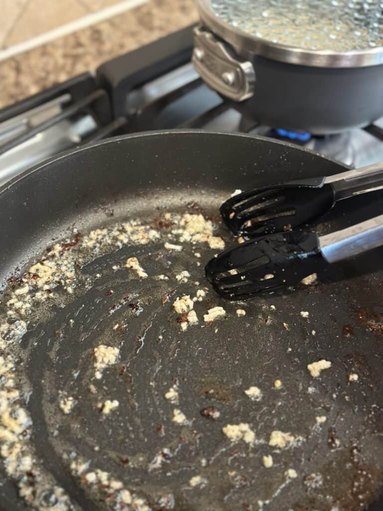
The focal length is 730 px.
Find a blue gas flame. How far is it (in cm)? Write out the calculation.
Pixel: (293, 134)
Opposite edges: (275, 131), (310, 137)
Size in the image = sqrt((310 - 275)^2 + (137 - 131)^2) = 36 px
Real size ≈ 3.6 cm
Distance from the camera = focal length * real size / size in the image = 730 * 3.6 / 36 = 73.0 cm
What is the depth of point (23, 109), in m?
0.727
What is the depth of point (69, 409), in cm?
56.4
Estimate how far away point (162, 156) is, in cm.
68.5
